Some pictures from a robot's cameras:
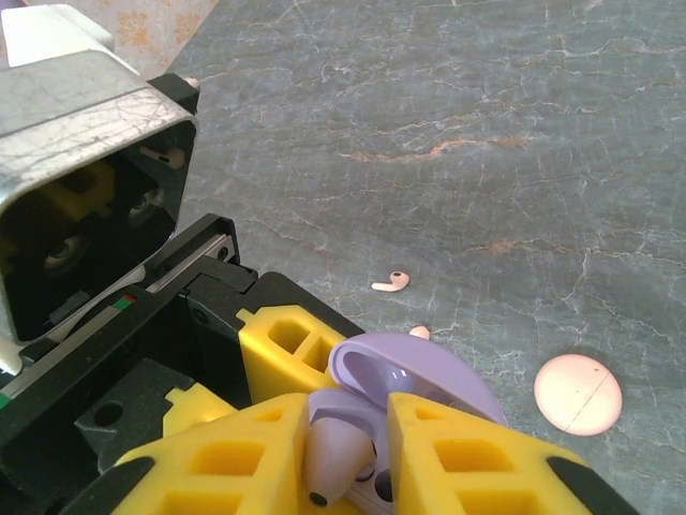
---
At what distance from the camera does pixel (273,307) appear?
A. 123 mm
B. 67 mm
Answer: A
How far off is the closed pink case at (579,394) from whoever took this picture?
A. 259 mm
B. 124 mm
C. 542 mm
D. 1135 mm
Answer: A
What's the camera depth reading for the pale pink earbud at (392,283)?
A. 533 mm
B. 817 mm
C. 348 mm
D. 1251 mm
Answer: C
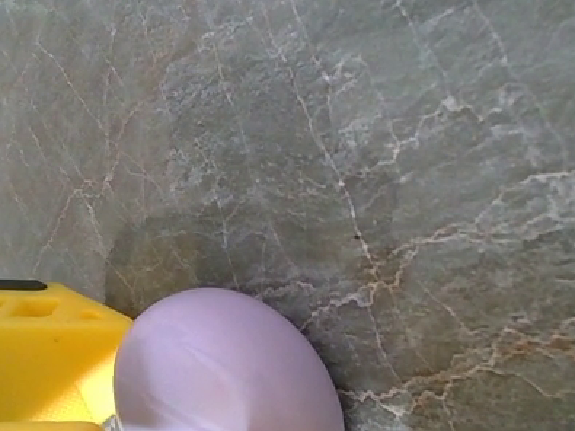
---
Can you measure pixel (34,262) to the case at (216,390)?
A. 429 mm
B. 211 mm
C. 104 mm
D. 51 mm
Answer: C
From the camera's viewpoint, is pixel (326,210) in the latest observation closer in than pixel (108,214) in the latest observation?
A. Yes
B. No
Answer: A
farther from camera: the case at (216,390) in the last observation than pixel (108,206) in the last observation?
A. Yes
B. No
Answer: B
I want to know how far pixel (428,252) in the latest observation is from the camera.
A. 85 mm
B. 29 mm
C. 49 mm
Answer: A
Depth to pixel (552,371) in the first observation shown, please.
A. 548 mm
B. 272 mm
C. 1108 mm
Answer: B
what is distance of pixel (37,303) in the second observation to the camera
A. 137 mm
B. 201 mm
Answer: A
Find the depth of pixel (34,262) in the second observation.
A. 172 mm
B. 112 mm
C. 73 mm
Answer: A
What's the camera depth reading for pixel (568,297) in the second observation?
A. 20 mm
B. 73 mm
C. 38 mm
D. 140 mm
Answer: B
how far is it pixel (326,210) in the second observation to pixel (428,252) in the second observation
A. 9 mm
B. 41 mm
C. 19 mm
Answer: C
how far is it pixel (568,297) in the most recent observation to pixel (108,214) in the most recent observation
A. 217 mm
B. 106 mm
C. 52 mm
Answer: B
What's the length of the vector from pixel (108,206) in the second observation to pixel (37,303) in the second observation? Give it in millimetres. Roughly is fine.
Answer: 29 mm
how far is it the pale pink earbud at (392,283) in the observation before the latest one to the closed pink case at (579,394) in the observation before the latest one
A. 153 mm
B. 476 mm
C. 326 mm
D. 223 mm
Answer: A
